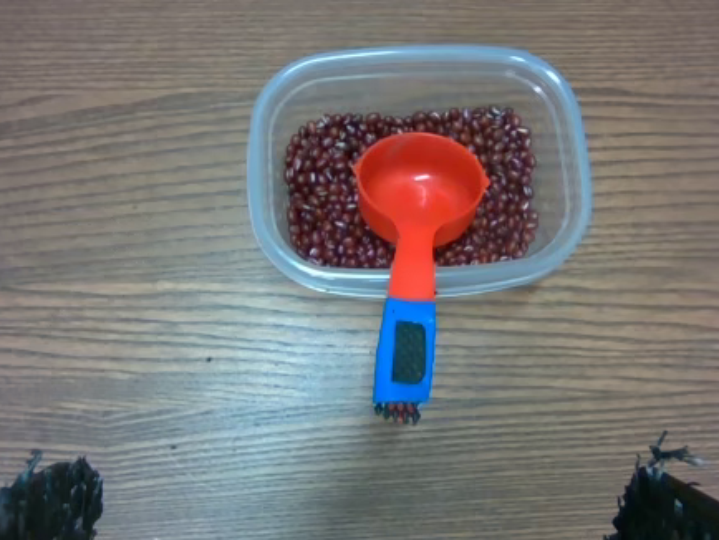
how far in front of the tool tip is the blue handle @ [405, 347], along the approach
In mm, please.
About 116 millimetres, forward only.

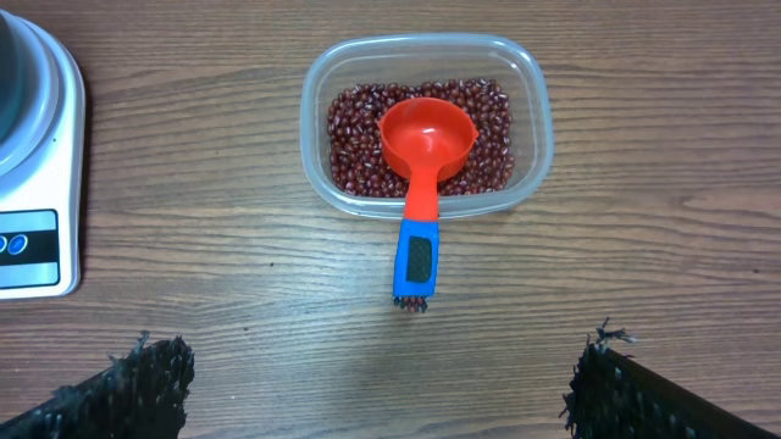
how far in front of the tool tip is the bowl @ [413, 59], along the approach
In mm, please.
About 219 millimetres, forward only.

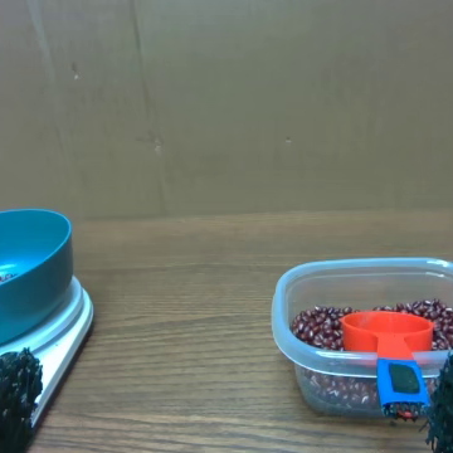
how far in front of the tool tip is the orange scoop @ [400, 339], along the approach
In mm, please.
About 135 millimetres, forward only.

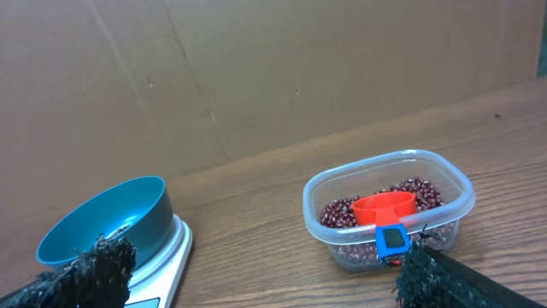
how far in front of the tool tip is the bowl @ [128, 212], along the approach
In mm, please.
About 293 millimetres, forward only.

